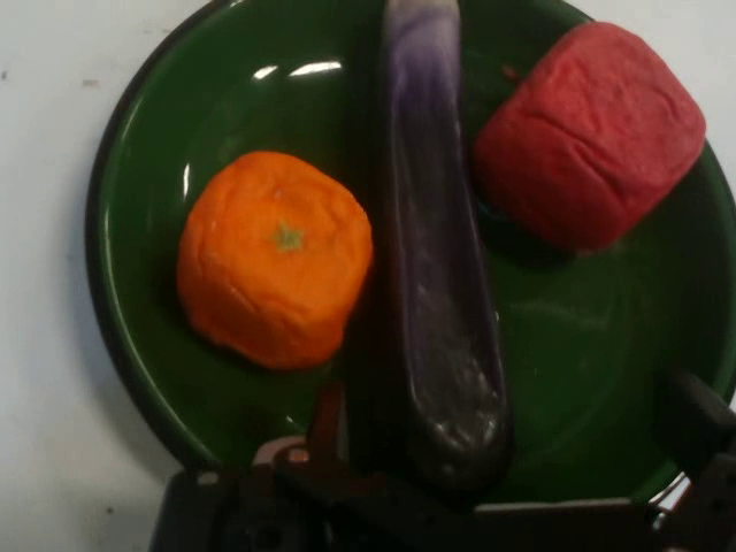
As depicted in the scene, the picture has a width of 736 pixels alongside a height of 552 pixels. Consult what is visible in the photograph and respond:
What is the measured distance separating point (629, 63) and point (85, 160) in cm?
18.8

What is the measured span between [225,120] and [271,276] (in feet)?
0.285

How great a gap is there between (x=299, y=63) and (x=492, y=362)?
138 mm

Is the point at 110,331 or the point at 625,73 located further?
the point at 625,73

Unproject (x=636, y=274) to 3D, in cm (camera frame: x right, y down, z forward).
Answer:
(10.2, 0.0, 26.8)

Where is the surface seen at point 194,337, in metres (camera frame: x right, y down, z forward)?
(-0.057, 0.021, 0.229)

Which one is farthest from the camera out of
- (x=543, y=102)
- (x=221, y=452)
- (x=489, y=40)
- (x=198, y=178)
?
(x=489, y=40)

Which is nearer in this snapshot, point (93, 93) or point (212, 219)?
point (212, 219)

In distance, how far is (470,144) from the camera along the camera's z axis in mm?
267

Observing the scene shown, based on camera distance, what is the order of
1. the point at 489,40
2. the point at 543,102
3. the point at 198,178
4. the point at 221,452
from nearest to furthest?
the point at 221,452
the point at 543,102
the point at 198,178
the point at 489,40

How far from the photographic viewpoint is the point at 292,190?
0.205 m

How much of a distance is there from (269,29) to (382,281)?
0.105 m

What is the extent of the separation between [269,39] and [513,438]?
165mm

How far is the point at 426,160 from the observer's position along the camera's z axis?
0.752ft

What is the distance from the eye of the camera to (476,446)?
0.658 feet

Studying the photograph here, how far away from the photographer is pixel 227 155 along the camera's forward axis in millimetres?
254

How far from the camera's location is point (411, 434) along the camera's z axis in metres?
0.201

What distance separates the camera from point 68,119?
0.839 ft

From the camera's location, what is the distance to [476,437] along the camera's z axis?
0.659ft

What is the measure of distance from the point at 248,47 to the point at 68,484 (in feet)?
0.519

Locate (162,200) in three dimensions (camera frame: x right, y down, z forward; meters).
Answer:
(-0.069, -0.025, 0.234)

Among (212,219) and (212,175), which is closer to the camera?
(212,219)

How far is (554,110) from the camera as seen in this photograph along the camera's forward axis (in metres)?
0.217
